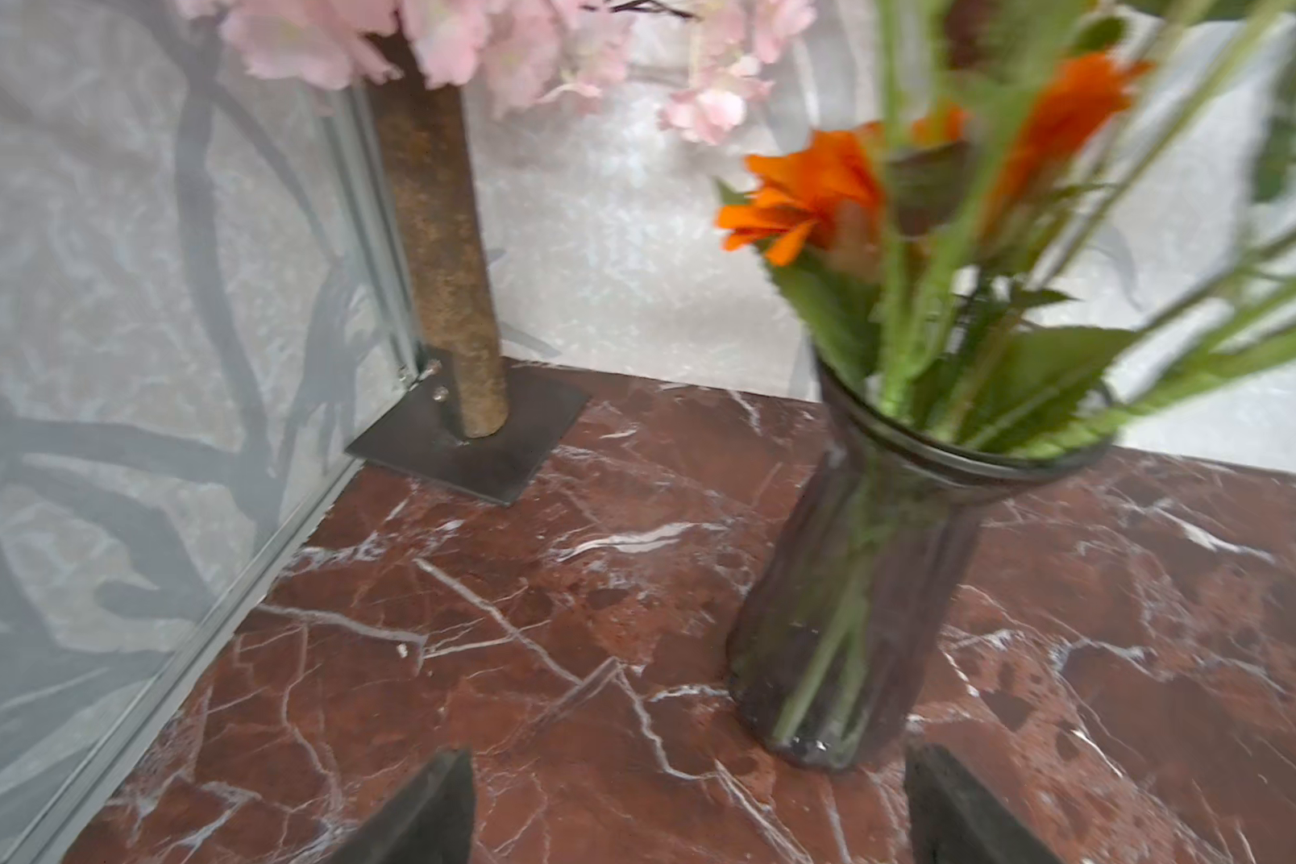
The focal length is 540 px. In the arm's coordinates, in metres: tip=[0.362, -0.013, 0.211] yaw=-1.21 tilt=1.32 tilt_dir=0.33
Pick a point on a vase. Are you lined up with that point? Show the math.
Vase: pixel (855, 590)
Going straight down, the gripper lands: below the picture
Gap right in the picture: about 0.073 m
Gap up in the picture: about 0.093 m
Picture right, in the arm's axes = (cos(yaw), sin(yaw)) = (cos(-1.21), sin(-1.21)) = (0.353, -0.936)
Picture up, in the arm's axes = (-sin(yaw), cos(yaw)) = (0.936, 0.353)
Move = gap right * picture right + gap up * picture up = 0.073 * (0.353, -0.936) + 0.093 * (0.936, 0.353) = (0.113, -0.035) m
Target = tip + move = (0.362, -0.013) + (0.113, -0.035) = (0.475, -0.048) m
Length of the move = sqrt(0.113^2 + (-0.035)^2) = 0.118 m
Lined up (within 0.02 m)? 0.118 >= 0.02, so no
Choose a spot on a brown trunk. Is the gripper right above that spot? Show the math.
Brown trunk: pixel (440, 255)
Going straight down, the gripper lands: below the picture
Gap right in the picture: about -0.153 m
Gap up in the picture: about 0.300 m
Picture right, in the arm's axes = (cos(yaw), sin(yaw)) = (cos(-1.21), sin(-1.21)) = (0.353, -0.936)
Picture up, in the arm's axes = (-sin(yaw), cos(yaw)) = (0.936, 0.353)
Move = gap right * picture right + gap up * picture up = -0.153 * (0.353, -0.936) + 0.300 * (0.936, 0.353) = (0.227, 0.249) m
Target = tip + move = (0.362, -0.013) + (0.227, 0.249) = (0.589, 0.236) m
Length of the move = sqrt(0.227^2 + 0.249^2) = 0.337 m
Lined up (within 0.02 m)? 0.337 >= 0.02, so no
